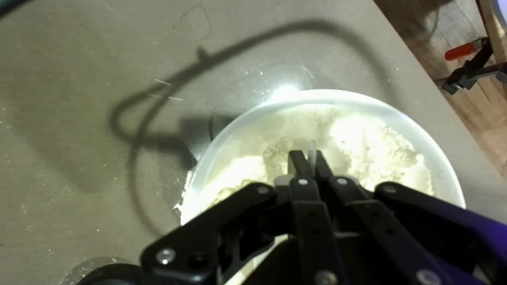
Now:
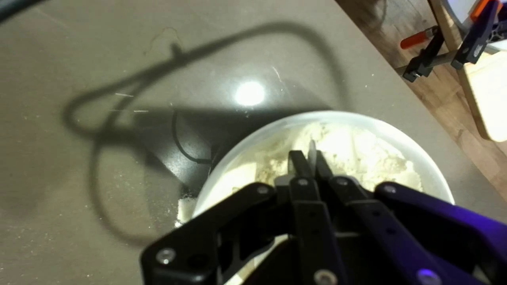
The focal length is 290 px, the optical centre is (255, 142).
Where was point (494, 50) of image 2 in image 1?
out of view
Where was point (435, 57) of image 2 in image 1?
[480, 69]
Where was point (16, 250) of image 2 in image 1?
[41, 197]
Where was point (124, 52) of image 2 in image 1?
[156, 25]
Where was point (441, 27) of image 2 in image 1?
[490, 38]
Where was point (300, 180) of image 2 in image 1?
on the gripper
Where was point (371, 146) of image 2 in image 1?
[381, 136]
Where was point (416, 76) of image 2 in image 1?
[457, 88]
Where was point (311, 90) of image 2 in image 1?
[331, 79]
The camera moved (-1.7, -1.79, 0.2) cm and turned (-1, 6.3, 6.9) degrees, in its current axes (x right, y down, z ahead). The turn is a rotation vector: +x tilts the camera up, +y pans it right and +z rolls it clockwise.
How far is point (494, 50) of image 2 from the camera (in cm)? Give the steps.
Match in image 1: out of view, so can't triangulate
Depth by eye ≈ 43.8 cm
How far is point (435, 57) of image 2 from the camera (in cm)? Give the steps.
Match in image 1: (480, 69)
Lens distortion: small
Without the rotation = (480, 69) rotated by (1, -6.3, -6.9) degrees = (424, 46)
Disparity in x = 424 − 435 = -11 px
Pixels from centre = 424 − 255 = 169 px
Depth = (focal length × move right − pixels from centre × move ahead) / disparity = (290 × (-1.7) − 169 × 0.2) / (-11) = (-493 − 33.8) / (-11) = -526.8 / (-11) = 47.9 cm
